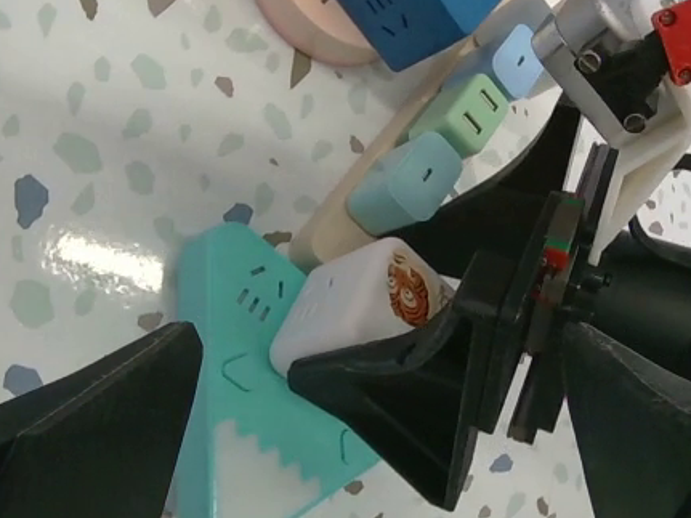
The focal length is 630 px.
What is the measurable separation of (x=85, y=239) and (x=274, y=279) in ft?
0.267

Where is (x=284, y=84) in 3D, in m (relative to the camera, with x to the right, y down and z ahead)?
(-0.032, -0.093, 0.333)

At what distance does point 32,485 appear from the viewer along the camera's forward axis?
89mm

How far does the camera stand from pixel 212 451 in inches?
10.01

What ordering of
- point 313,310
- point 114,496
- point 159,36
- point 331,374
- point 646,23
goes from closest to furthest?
point 114,496 < point 646,23 < point 331,374 < point 313,310 < point 159,36

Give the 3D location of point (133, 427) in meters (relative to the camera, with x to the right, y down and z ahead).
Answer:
(-0.038, 0.031, 0.119)

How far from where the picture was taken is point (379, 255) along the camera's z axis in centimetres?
25.2

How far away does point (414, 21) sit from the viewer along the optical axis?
0.297 m

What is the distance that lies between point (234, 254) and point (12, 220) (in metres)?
0.089

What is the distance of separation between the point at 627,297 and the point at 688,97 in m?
0.060

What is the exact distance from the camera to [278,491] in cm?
26.4

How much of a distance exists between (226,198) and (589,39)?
0.201m

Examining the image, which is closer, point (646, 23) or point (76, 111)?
point (646, 23)

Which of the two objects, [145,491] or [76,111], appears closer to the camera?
[145,491]

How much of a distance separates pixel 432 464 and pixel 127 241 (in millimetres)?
164

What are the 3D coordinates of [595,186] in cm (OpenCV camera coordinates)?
(7.7, -2.2, 18.5)

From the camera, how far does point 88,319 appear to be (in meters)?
0.278

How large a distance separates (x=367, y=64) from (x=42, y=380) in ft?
0.755

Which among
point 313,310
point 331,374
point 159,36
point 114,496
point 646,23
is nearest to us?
point 114,496

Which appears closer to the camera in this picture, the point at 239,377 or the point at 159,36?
the point at 239,377

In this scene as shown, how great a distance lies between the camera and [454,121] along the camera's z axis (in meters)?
0.298

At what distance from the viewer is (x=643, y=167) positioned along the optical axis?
164mm

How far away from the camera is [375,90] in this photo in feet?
1.187
